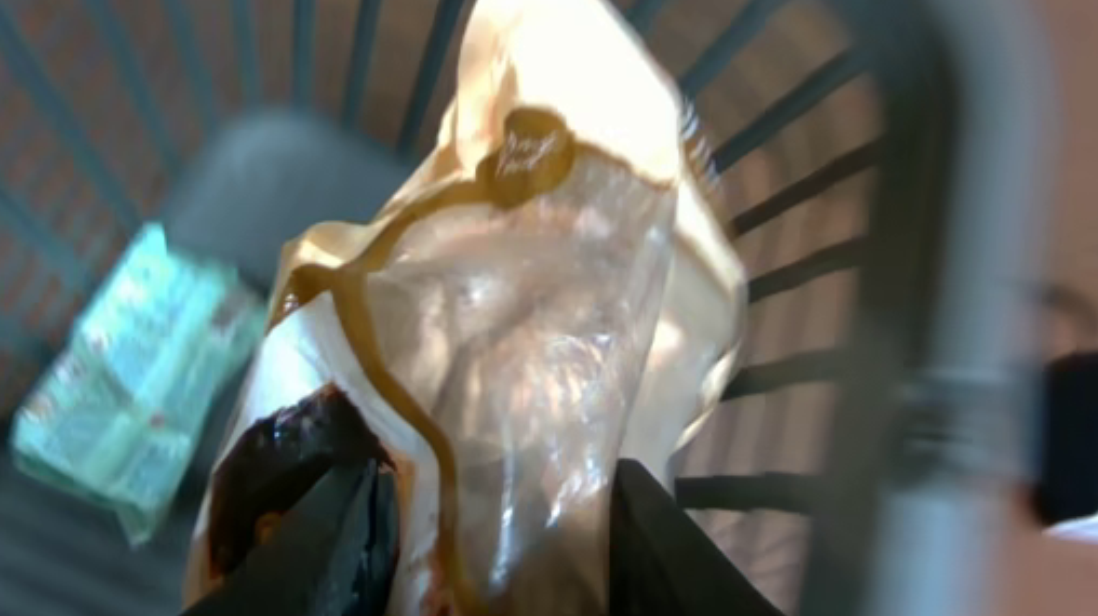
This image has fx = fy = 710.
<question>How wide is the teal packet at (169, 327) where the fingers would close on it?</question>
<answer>Approximately 7.2cm.</answer>
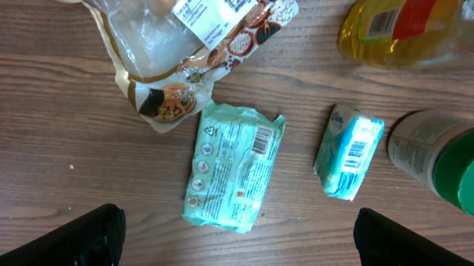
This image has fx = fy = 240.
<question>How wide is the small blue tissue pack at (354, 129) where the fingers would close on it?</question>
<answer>Approximately 4.7cm.</answer>
